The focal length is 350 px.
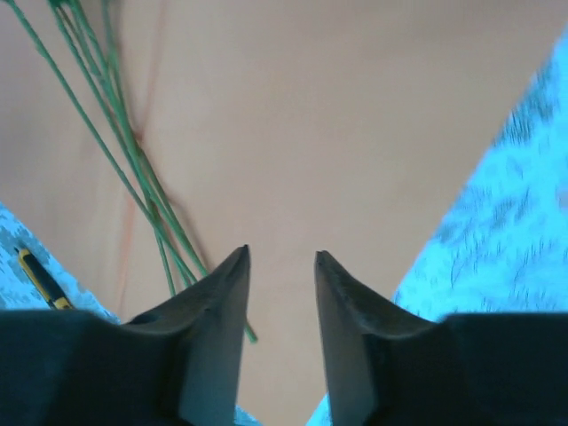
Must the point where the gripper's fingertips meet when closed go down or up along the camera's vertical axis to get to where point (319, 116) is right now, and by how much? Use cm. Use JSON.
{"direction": "up", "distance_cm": 8.9}

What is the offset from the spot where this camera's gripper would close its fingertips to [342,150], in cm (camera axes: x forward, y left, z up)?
(10.7, -4.3, 6.4)

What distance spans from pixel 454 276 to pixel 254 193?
0.171 m

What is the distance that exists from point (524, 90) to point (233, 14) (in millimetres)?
201

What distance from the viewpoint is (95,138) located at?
0.376m

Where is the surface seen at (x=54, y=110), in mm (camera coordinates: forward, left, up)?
(395, 264, 116)

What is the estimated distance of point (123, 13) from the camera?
0.995ft

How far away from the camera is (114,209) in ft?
1.327

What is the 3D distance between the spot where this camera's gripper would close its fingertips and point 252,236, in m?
0.176

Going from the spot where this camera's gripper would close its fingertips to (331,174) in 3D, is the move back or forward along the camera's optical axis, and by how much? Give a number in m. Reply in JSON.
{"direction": "forward", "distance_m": 0.117}

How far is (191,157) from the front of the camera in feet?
1.062

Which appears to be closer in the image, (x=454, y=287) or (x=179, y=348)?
(x=179, y=348)

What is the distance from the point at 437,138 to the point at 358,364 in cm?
19.7

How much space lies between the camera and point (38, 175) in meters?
0.457

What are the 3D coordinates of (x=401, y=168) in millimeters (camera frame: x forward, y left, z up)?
(241, -80, 30)

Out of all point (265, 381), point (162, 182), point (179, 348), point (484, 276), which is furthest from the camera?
point (265, 381)

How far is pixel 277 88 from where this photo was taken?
26.3 centimetres

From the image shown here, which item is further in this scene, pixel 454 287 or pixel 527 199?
pixel 454 287

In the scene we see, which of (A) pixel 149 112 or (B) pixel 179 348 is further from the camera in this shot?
(A) pixel 149 112

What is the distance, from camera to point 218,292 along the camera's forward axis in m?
0.095

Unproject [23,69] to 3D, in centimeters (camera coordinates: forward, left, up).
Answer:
(39.7, 30.1, 16.3)

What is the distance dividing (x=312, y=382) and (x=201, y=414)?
12.06 inches

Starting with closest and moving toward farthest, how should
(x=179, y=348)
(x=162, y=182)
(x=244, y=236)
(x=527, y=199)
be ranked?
1. (x=179, y=348)
2. (x=527, y=199)
3. (x=244, y=236)
4. (x=162, y=182)

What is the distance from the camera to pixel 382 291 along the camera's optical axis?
0.280 meters

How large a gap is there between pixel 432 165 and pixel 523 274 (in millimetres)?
93

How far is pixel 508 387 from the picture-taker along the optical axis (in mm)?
30

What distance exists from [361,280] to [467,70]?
16.7 cm
